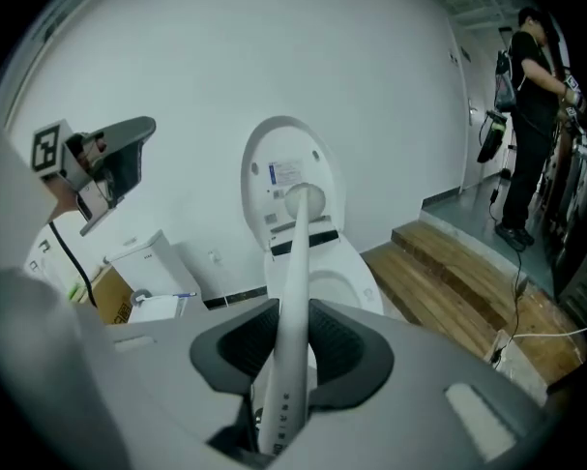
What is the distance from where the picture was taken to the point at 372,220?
2.990 ft

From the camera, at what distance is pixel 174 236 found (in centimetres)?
65.7

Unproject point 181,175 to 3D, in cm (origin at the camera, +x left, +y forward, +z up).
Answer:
(51.2, 53.7, 26.5)

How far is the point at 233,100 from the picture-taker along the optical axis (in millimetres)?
444

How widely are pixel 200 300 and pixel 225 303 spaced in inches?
10.84

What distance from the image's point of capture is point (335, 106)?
54.0 centimetres

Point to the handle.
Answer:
(295, 273)

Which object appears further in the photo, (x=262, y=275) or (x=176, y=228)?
(x=262, y=275)

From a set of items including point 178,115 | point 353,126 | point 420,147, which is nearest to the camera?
point 178,115

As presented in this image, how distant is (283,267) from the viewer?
22.47 inches

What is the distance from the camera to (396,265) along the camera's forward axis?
87.4 cm

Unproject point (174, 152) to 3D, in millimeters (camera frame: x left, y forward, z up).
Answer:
(528, 482, 358)

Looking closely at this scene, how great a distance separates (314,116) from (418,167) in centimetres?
86.5

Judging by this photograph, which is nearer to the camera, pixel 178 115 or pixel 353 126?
pixel 178 115

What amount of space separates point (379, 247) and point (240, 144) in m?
1.152

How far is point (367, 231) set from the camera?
0.948m

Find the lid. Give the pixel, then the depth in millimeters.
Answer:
[288,161], 564 millimeters

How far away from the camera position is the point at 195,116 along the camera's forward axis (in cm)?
43.7

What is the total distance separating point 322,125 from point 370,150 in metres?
0.319
